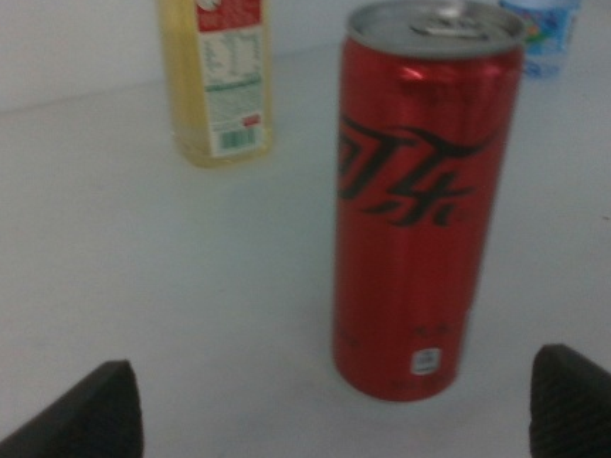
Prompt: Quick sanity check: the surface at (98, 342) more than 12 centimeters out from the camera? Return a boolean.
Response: True

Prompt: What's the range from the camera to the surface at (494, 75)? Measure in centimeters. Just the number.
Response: 17.9

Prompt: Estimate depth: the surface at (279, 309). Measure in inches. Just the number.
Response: 12.3

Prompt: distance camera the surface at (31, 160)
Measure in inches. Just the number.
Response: 17.5

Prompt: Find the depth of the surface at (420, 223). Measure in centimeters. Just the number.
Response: 20.4

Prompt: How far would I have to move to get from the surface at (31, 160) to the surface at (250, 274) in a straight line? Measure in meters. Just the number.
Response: 0.205

